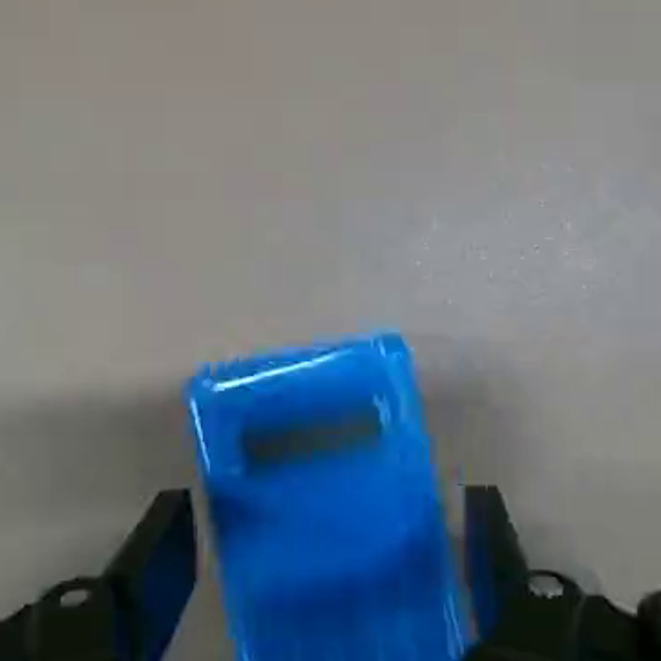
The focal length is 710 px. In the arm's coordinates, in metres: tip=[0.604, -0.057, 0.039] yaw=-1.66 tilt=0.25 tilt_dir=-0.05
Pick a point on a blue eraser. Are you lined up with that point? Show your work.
Blue eraser: pixel (324, 499)
Spot straight below the gripper: (334, 510)
Error right in the picture ≈ -0.002 m
Error up in the picture ≈ 0.003 m
Picture right, in the arm's axes = (cos(yaw), sin(yaw)) = (cos(-1.66), sin(-1.66)) = (-0.089, -0.996)
Picture up, in the arm's axes = (-sin(yaw), cos(yaw)) = (0.996, -0.089)
Move = error right × picture right + error up × picture up = -0.002 × (-0.089, -0.996) + 0.003 × (0.996, -0.089) = (0.003, 0.002) m
Goal = tip + move = (0.604, -0.057) + (0.003, 0.002) = (0.607, -0.055) m
Distance to move = √(0.003² + 0.002²) = 0.004 m
Lined up (within 0.02 m)? 0.004 < 0.02, so yes
